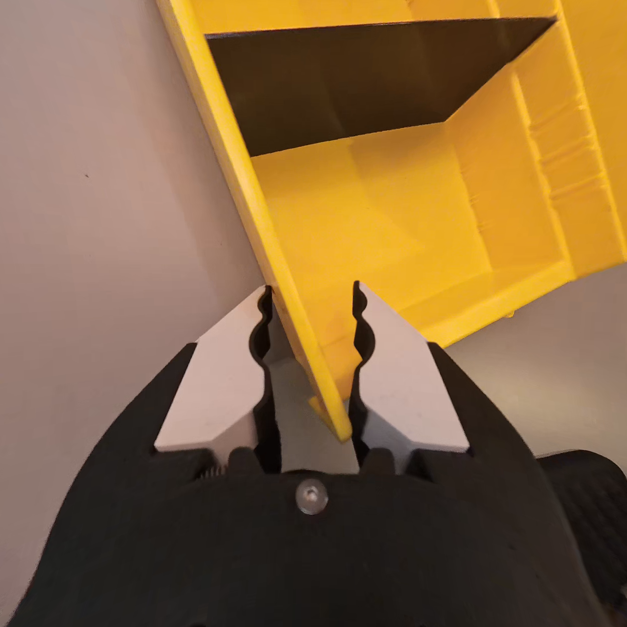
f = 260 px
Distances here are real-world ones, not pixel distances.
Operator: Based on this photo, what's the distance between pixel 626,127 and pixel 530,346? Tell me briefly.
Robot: The distance of pixel 626,127 from pixel 530,346 is about 6.6in.
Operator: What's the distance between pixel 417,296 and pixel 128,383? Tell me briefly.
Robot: Taking depth into account, pixel 417,296 and pixel 128,383 are 7.7in apart.
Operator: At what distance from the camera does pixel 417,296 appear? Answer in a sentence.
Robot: From the look of it, pixel 417,296 is 7.9in from the camera.
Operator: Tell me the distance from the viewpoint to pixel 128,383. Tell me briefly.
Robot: The camera's distance to pixel 128,383 comes out to 5.7in.
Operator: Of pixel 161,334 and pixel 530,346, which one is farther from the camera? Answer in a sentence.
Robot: In this photo, of pixel 530,346 and pixel 161,334, the more distant one is pixel 530,346.
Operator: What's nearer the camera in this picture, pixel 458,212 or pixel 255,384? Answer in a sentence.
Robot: Weighing pixel 458,212 against pixel 255,384 for camera distance, the nearer is pixel 255,384.
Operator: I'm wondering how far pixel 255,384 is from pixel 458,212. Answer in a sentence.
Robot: A straight line from pixel 458,212 to pixel 255,384 would be 8.5in long.
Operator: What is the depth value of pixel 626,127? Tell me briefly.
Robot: Pixel 626,127 sits 5.3in from the camera.
